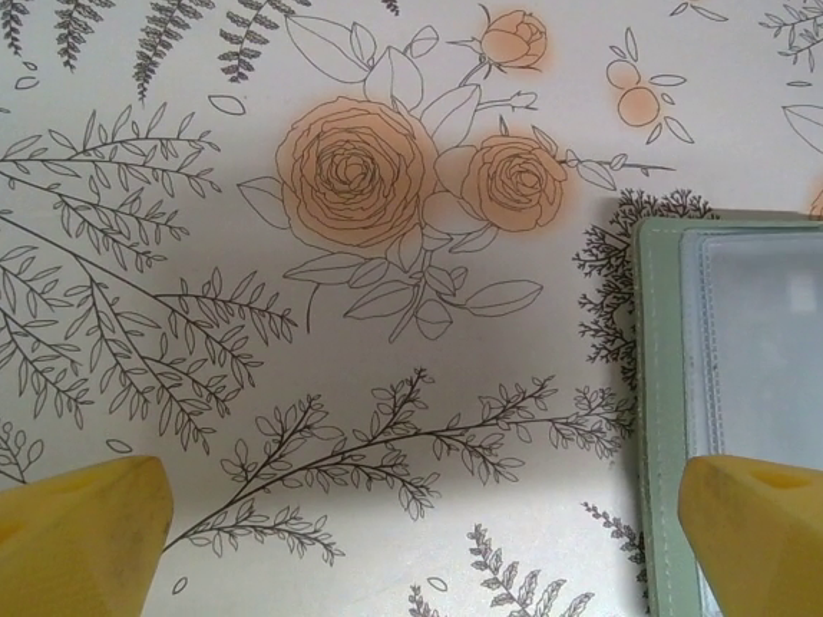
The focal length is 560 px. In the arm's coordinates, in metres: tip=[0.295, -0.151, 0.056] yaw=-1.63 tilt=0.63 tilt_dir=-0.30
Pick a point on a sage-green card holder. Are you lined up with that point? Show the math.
Sage-green card holder: pixel (763, 330)
Spot straight below the gripper: (414, 443)
Offset right in the image ≈ 0.090 m
Offset up in the image ≈ 0.026 m
Image right, in the arm's axes = (cos(yaw), sin(yaw)) = (cos(-1.63), sin(-1.63)) = (-0.059, -0.998)
Image up, in the arm's axes = (-sin(yaw), cos(yaw)) = (0.998, -0.059)
Move = offset right × image right + offset up × image up = 0.090 × (-0.059, -0.998) + 0.026 × (0.998, -0.059) = (0.021, -0.091) m
Target = tip + move = (0.295, -0.151) + (0.021, -0.091) = (0.316, -0.242) m
Distance to move = √(0.021² + (-0.091)²) = 0.093 m
Lined up (within 0.02 m)? 0.093 ≥ 0.02, so no
